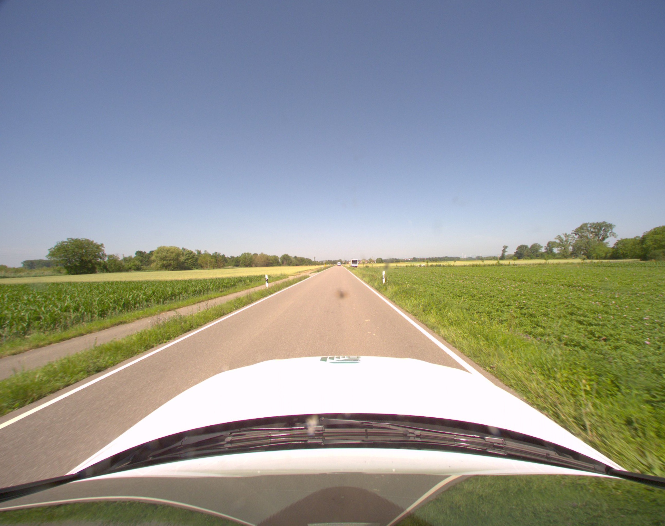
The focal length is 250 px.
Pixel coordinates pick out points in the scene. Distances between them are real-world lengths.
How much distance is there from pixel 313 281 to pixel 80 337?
16153 millimetres

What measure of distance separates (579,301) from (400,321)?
27.1 feet

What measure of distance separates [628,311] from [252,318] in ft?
37.8

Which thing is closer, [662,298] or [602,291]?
[662,298]

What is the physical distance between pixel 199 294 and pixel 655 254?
11591 centimetres

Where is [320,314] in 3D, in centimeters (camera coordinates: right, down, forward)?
(-51, 156, 746)

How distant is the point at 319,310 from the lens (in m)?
8.08

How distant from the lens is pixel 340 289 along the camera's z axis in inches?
584

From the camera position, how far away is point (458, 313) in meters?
6.40

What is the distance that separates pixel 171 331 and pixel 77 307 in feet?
22.2

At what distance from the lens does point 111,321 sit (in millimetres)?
8696

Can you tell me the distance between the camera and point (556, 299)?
10580 millimetres

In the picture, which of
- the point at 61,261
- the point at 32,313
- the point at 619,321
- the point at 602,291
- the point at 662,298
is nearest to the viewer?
the point at 619,321

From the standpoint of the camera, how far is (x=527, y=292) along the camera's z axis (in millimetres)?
12716

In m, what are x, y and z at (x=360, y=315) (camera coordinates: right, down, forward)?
(0.68, 1.53, 7.26)

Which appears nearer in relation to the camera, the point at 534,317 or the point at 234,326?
the point at 234,326

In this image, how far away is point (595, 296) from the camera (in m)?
11.7

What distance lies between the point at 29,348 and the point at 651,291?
83.5ft

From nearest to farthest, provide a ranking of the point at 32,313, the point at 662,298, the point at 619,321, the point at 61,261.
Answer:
1. the point at 619,321
2. the point at 32,313
3. the point at 662,298
4. the point at 61,261

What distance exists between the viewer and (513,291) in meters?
13.6

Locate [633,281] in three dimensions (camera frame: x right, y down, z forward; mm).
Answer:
(21274, 1407, 17851)

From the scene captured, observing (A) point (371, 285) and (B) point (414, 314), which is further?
(A) point (371, 285)

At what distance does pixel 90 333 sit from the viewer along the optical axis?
305 inches
